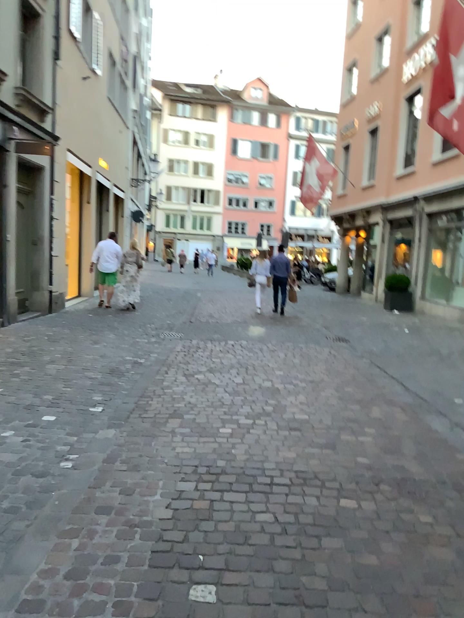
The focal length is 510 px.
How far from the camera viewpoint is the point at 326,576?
2.16 metres

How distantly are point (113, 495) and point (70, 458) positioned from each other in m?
0.63

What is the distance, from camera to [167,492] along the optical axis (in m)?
2.88

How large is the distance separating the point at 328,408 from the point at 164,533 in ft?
8.53

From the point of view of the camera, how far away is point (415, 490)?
3100 mm

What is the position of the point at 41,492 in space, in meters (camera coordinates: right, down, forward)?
(-1.07, 1.07, 2.88)

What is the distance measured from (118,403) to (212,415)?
0.87 metres

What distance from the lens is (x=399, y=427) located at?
4.30m

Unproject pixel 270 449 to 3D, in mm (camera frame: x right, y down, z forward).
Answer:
(279, 1037, 3609)

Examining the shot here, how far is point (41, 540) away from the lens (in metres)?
2.41

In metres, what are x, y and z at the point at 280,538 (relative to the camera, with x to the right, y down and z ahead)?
(0.24, 1.13, 2.45)

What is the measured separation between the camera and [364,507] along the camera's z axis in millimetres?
2820

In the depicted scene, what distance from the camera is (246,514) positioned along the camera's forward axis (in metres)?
2.67

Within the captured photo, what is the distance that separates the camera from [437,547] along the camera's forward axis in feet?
8.08

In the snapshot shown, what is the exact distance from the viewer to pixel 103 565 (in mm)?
2193
